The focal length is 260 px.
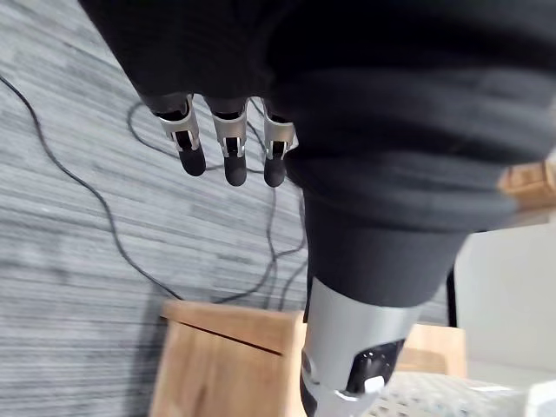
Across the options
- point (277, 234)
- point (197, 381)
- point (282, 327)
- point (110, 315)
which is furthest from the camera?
point (277, 234)

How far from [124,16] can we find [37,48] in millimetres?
679

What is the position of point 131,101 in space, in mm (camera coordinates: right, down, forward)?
(-342, -257, 587)

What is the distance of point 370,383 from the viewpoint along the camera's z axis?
0.231 feet

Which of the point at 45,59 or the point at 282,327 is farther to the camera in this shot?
the point at 45,59

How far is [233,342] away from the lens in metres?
0.34

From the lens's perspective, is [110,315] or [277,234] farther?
[277,234]

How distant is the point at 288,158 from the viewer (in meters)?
0.06

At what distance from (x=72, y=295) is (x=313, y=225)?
0.57 metres

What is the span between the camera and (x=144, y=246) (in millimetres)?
550

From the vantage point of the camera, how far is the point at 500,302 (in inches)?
52.26

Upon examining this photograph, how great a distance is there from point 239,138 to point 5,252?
506 mm

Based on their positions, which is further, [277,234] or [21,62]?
[277,234]

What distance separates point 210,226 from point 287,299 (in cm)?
30.6

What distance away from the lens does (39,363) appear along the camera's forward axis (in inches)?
16.71

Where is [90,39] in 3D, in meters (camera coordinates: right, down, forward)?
(-0.414, -0.377, 0.557)

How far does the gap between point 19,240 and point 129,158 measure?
0.24 m

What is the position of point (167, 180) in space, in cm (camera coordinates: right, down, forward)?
(-27.1, -8.3, 60.4)

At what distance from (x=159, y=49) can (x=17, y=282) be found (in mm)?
558

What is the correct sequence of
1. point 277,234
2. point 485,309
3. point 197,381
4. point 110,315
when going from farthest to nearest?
point 485,309, point 277,234, point 110,315, point 197,381

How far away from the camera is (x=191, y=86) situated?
0.298ft

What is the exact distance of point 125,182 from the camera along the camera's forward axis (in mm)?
551

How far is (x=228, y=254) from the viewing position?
2.182 ft
